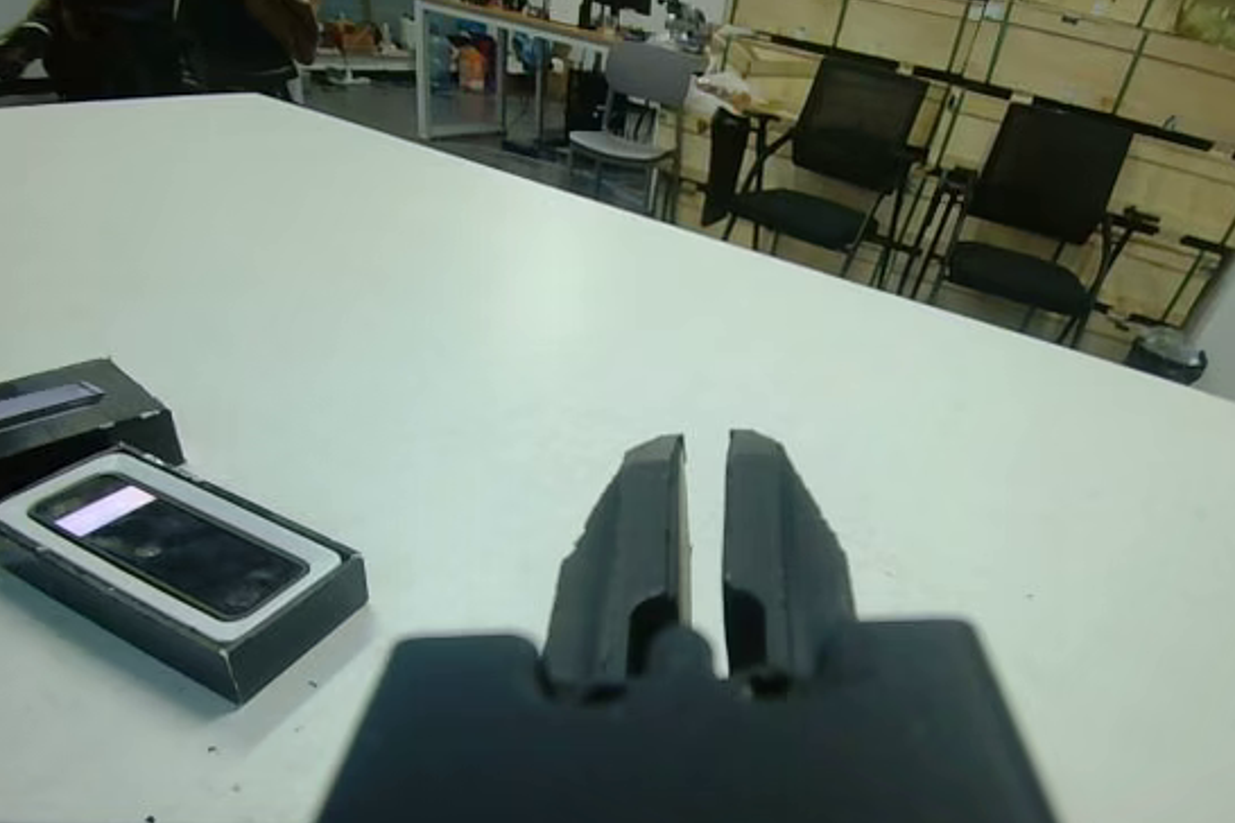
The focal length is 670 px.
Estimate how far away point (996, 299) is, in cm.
245.7
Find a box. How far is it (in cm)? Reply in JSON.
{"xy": [238, 663], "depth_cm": 17.8}
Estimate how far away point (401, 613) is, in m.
0.22
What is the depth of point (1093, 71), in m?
2.32
